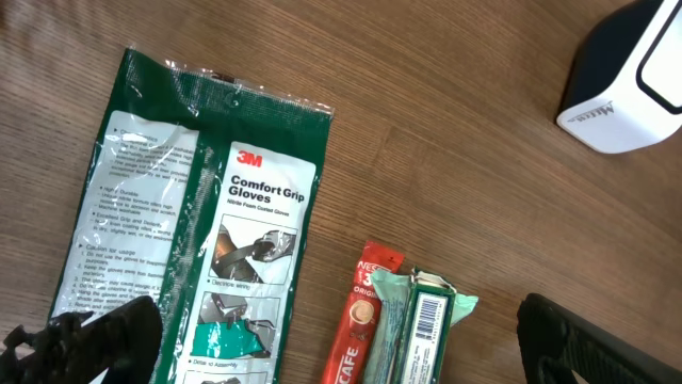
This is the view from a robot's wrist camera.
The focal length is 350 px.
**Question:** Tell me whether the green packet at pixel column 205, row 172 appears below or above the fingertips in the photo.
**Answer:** Above

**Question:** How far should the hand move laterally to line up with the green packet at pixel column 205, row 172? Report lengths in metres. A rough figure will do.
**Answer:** Left 0.08 m

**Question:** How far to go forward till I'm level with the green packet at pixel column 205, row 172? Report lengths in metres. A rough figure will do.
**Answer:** Approximately 0.13 m

